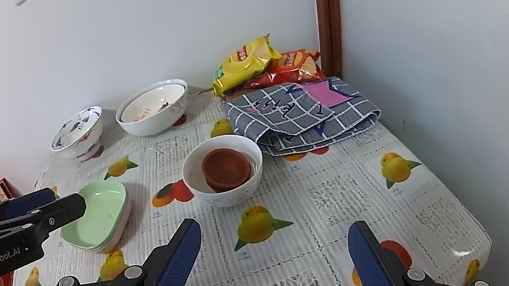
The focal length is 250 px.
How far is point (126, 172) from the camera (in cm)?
45.4
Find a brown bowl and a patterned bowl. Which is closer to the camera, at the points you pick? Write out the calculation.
Brown bowl: at (225, 167), depth ≈ 36.8 cm
Patterned bowl: at (78, 143), depth ≈ 44.6 cm
Depths: 36.8 < 44.6
Closer to the camera: brown bowl
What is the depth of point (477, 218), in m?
0.39
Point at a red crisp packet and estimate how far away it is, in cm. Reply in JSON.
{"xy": [295, 67], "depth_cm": 55.2}
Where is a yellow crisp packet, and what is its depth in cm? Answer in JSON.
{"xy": [248, 61], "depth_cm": 54.6}
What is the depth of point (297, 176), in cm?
39.8
